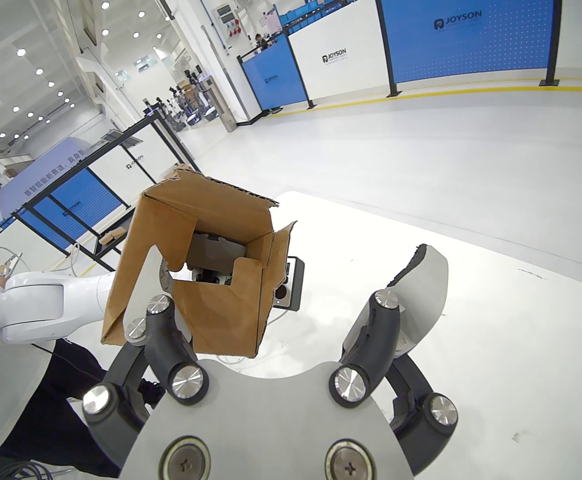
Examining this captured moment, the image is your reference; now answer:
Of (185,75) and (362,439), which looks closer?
(362,439)

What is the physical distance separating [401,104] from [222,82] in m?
2.810

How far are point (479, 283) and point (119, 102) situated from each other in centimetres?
552.3

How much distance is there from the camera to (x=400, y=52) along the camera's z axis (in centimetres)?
199.4

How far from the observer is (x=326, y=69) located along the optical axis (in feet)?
8.821

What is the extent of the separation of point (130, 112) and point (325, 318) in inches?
204.44

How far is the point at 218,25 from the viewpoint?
117.08 inches

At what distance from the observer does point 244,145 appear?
349.7 cm

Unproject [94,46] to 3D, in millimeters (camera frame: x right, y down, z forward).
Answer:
(-3395, -3494, 3729)

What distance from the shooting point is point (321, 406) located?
0.053 metres

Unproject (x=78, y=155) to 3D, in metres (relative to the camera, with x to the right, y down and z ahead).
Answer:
(-3.395, -1.322, 3.610)

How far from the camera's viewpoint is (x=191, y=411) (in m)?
0.053

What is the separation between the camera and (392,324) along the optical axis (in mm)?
73

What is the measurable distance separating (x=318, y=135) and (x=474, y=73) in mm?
1573

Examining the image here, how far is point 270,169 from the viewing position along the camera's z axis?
2.498 metres

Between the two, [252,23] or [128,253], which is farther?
[252,23]

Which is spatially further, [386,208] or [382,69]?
[382,69]

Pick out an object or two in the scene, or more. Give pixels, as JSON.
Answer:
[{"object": "carton", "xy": [221, 312]}]
